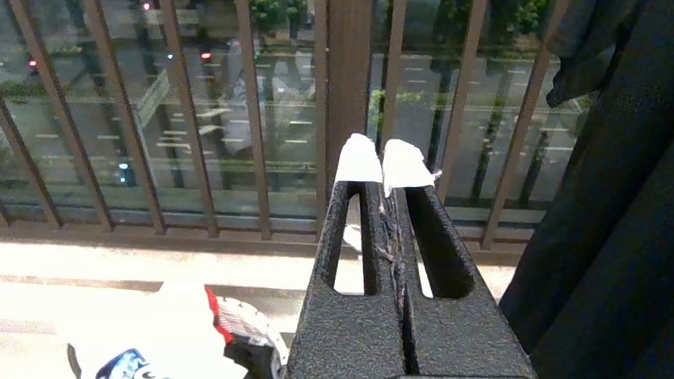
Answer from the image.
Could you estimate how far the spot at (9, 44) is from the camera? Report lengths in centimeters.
about 83.4cm
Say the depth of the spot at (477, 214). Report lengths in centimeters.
about 108.6cm
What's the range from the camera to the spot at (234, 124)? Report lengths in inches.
about 37.3in
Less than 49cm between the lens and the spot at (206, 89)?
no
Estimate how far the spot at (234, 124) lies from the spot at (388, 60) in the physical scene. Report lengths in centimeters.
about 34.0cm
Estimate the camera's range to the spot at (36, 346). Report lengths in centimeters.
about 126.0cm
